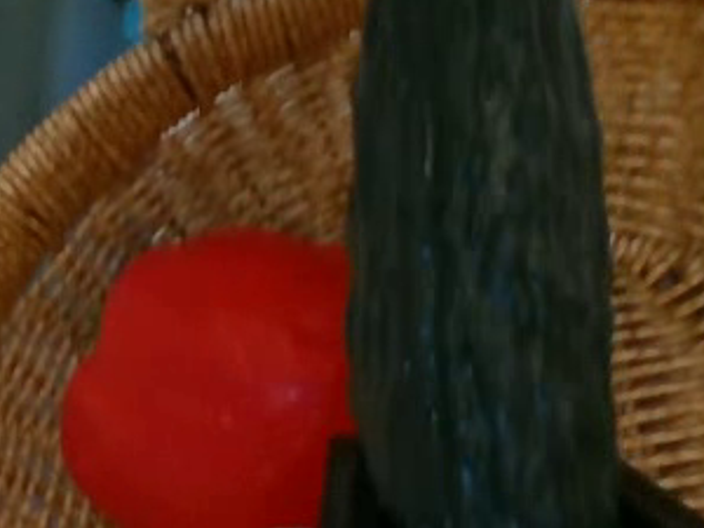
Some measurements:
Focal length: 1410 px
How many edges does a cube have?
Twelve edges

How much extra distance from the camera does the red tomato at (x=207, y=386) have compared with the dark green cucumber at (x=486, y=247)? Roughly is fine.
Approximately 124 mm.

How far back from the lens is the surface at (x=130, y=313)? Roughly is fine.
Around 289 mm.

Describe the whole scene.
A long dark green vegetable, which looks like a cucumber, is seen close up over a brown wicker basket. A smooth, shiny red vegetable sits to its left. The picture is rather blurry, and there is a bit of blue in the top left corner.

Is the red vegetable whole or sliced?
It looks whole

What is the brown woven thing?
It is a wicker basket.

